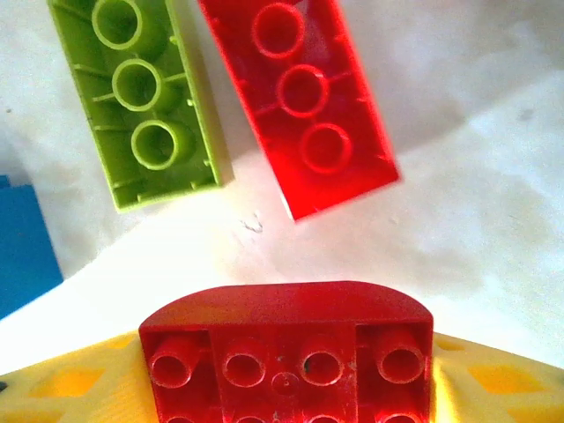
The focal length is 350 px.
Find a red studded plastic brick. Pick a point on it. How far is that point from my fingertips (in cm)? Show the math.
Where the fingertips would meet: at (284, 346), depth ≈ 9.3 cm
Red studded plastic brick: at (326, 352), depth ≈ 6.8 cm
Forward = object depth − fingertip depth = 6.8 − 9.3 = -2.5 cm
Right of the fingertips ≈ 0.8 cm
Down from the fingertips ≈ -0.8 cm
Straight-line distance = √(forward² + right² + down²) = √((-2.5)² + 0.8² + (-0.8)²) = 2.7 cm
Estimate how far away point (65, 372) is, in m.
0.070
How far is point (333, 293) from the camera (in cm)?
8.5
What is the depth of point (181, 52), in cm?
8.8
